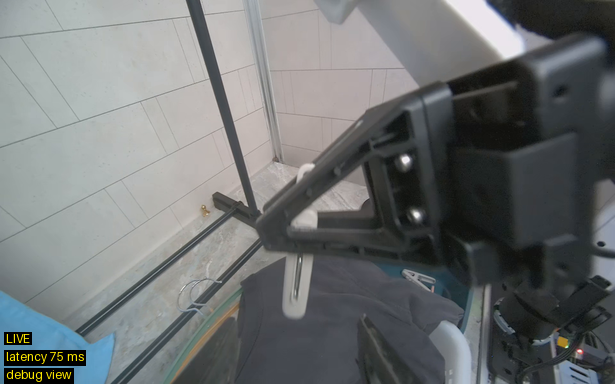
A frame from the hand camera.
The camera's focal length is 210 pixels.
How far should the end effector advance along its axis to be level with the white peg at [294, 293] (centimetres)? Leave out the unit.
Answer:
2.6
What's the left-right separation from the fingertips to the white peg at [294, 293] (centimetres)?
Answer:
0.3 to the left
